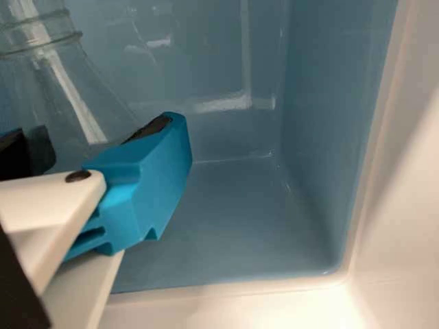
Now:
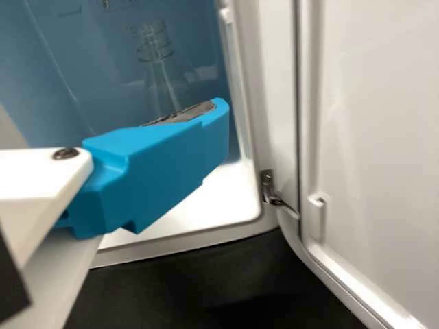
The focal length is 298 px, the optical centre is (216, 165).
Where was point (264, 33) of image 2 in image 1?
out of view
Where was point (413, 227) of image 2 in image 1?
out of view
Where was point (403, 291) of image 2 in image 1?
out of view
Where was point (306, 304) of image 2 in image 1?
out of view
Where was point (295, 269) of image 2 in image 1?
out of view
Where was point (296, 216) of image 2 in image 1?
out of view
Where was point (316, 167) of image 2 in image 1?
out of view
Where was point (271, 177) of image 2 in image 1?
out of view
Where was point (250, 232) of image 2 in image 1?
out of view
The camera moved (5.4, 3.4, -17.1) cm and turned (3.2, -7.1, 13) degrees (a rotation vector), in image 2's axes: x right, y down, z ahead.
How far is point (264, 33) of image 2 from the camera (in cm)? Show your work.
Same point in image 1: out of view, so can't triangulate
Depth by eye: about 16.3 cm
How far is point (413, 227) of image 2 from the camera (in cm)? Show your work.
Same point in image 1: out of view, so can't triangulate
Depth by eye: about 13.7 cm
